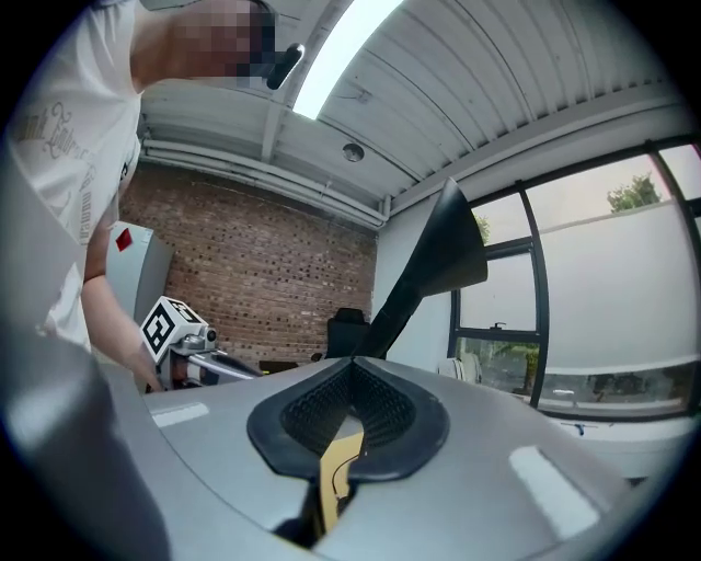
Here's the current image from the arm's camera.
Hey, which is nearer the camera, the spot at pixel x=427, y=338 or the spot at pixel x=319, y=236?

the spot at pixel x=427, y=338

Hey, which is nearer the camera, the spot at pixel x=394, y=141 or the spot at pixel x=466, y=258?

the spot at pixel x=466, y=258

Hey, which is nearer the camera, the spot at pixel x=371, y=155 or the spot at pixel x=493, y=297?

the spot at pixel x=493, y=297

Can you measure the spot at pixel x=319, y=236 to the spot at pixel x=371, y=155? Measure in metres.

1.22 m

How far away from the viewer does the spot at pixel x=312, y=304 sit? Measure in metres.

2.07 m

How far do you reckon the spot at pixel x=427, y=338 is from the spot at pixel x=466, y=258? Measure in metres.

1.67 m

